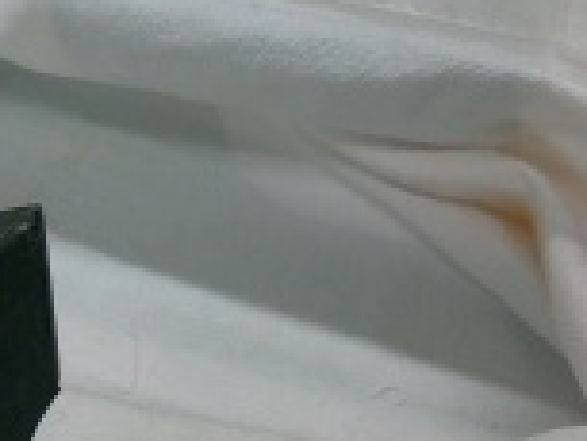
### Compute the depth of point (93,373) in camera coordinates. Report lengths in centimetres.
roughly 17.6 cm

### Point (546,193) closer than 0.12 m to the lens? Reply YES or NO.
NO

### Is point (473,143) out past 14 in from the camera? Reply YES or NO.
NO

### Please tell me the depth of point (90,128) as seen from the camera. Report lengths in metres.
roughly 0.227 m

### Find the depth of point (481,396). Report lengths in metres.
roughly 0.174 m

